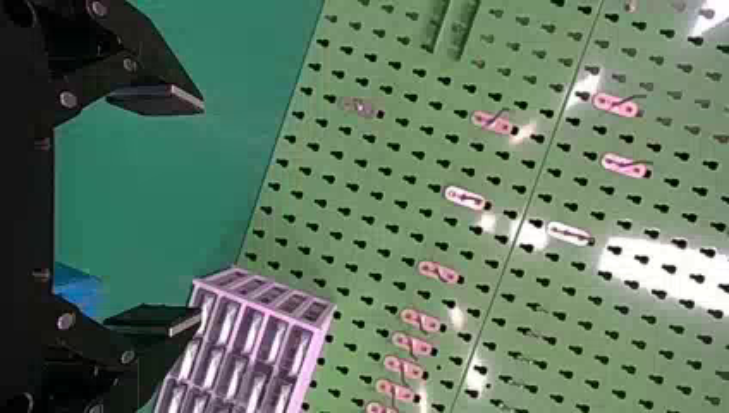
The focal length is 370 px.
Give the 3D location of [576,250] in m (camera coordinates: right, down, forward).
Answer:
(0.398, 0.077, 0.687)

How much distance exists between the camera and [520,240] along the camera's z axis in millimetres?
697

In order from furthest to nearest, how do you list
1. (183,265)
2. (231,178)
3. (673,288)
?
(673,288)
(231,178)
(183,265)

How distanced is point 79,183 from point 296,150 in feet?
1.438

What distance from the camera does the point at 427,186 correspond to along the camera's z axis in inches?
28.03

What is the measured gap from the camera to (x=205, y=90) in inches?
17.90

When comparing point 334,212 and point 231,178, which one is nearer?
point 231,178

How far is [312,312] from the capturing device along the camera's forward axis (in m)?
0.672

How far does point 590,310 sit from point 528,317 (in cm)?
11.3

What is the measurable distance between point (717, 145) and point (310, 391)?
88.7 cm

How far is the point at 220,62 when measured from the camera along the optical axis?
0.462 m

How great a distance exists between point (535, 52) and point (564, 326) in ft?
1.702

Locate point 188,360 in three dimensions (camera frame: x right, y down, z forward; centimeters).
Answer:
(-28.1, 24.3, 59.3)

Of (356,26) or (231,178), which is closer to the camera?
(231,178)

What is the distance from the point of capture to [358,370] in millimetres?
732

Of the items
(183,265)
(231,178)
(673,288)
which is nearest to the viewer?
(183,265)

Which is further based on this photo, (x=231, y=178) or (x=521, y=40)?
(x=521, y=40)

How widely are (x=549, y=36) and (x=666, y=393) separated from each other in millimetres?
692

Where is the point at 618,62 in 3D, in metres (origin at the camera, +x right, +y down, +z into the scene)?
(0.467, -0.268, 0.674)

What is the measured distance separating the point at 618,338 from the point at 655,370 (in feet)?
0.291

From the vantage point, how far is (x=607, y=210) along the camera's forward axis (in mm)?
680

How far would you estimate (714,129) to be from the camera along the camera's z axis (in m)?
0.660

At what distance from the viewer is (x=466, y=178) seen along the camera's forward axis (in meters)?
0.704
